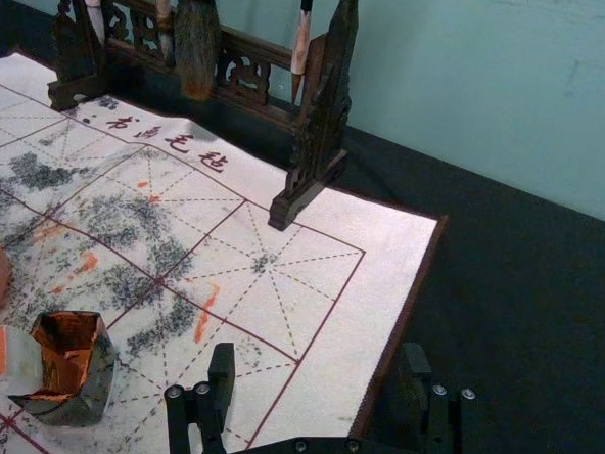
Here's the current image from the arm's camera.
Operator: How far into the scene is point column 345, row 76, counting from the camera?
A: 17.1 centimeters
B: 26.4 centimeters
C: 11.1 centimeters
D: 7.2 centimeters
Robot: B: 26.4 centimeters
Operator: From where this photo was taken, how far away is the block seen at column 7, row 362?
A: 21.3 centimeters
B: 13.2 centimeters
Robot: B: 13.2 centimeters
Operator: Find the distance between the block seen at column 7, row 362 and point column 284, row 379.
A: 20.7 centimeters
B: 7.7 centimeters
C: 12.6 centimeters
D: 33.9 centimeters
Robot: C: 12.6 centimeters
Operator: farther from camera: point column 356, row 98 than the holder seen at column 90, row 387?
A: Yes
B: No
Robot: A: Yes
